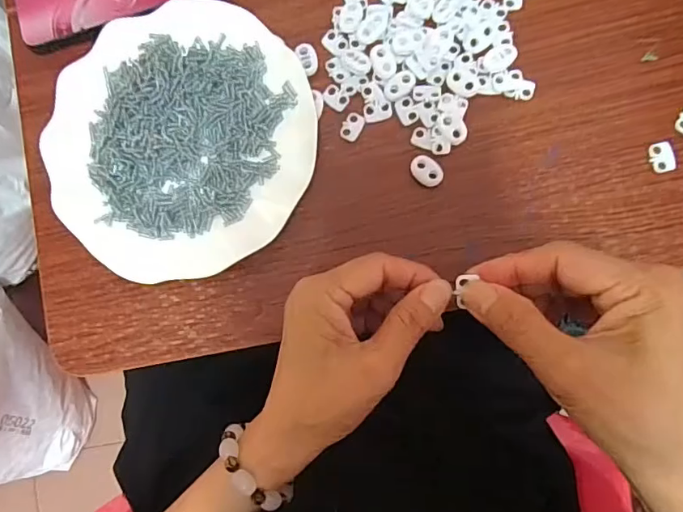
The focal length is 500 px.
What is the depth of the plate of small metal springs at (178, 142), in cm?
34.1
